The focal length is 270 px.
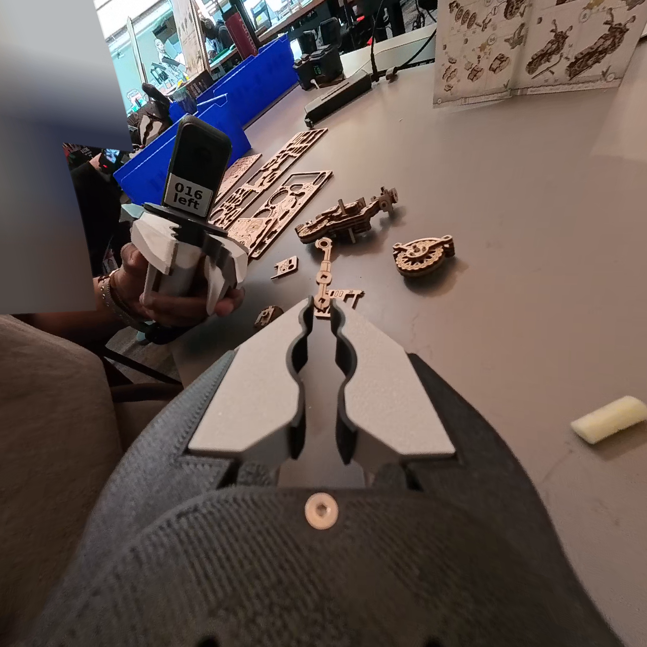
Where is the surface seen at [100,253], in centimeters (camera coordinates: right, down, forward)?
(-84.3, -26.4, 102.6)

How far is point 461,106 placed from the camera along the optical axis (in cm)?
32.5

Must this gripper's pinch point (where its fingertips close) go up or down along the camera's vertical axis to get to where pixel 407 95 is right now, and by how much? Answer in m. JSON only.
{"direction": "up", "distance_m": 0.331}

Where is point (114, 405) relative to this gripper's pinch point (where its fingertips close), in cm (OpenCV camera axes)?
(-19.5, 9.1, 10.0)

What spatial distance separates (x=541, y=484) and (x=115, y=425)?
10.54 inches

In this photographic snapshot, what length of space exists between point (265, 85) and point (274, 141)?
37.5 centimetres

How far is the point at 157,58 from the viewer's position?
404.3cm

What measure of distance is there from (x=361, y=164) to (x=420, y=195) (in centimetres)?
13.0

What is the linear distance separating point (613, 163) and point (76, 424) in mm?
410

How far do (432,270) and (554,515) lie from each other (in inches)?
5.66

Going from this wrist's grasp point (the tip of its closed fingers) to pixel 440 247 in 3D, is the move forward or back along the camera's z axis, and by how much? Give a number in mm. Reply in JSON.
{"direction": "forward", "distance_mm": 44}

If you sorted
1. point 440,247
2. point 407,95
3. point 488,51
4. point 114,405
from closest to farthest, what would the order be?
point 440,247 < point 114,405 < point 488,51 < point 407,95

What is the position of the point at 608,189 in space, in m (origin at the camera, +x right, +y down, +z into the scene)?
(0.190, -0.089, 0.181)

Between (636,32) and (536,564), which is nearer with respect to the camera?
(536,564)

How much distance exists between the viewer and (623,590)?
0.309 ft

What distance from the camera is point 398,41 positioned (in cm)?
58.9

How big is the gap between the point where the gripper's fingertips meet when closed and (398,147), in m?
0.29

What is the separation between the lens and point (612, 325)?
0.14 m

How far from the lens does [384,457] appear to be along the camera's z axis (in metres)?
0.07

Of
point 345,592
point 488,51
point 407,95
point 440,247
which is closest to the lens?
point 345,592

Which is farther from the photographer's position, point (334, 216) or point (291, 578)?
point (334, 216)

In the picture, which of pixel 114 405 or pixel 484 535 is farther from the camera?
pixel 114 405

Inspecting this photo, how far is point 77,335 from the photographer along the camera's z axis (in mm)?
336

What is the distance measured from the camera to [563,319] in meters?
0.15

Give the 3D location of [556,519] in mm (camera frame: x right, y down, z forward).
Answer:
(95, 79, 110)

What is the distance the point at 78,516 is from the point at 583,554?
238mm

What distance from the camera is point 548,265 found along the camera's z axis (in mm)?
171
